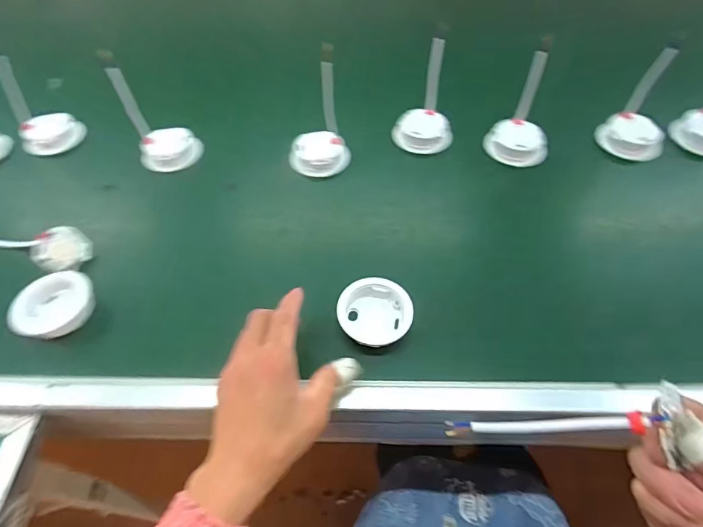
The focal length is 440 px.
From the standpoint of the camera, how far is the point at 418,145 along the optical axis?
23.02 inches

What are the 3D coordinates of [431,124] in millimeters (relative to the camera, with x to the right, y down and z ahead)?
(107, -186, 590)

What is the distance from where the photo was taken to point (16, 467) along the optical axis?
391 mm

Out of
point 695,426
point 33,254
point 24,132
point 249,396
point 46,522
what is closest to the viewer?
point 695,426

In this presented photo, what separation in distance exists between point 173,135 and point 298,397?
43.0 centimetres

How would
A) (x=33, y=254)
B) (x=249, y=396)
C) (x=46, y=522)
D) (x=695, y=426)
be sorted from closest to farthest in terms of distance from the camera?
(x=695, y=426)
(x=249, y=396)
(x=33, y=254)
(x=46, y=522)

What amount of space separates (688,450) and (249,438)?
0.879 feet

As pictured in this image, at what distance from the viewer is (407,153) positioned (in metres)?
0.586

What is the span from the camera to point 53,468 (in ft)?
1.562

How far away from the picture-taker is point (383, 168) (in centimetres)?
57.5

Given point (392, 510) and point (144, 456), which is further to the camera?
point (144, 456)

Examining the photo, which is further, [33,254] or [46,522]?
[46,522]

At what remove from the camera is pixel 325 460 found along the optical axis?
1016mm

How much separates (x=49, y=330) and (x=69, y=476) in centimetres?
19.0

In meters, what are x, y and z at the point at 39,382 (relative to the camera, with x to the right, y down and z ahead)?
(-0.292, 0.112, 0.412)

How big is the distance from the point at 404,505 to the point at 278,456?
0.315 metres

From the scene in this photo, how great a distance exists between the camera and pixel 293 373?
0.338 meters

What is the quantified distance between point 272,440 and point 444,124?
459 millimetres

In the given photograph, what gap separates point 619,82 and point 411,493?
0.578 meters

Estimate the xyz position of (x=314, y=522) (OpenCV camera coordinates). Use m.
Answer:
(-0.081, 0.573, 0.971)

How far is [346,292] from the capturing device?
0.439m

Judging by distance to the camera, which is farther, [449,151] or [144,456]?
[144,456]

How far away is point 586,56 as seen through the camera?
1.800 feet
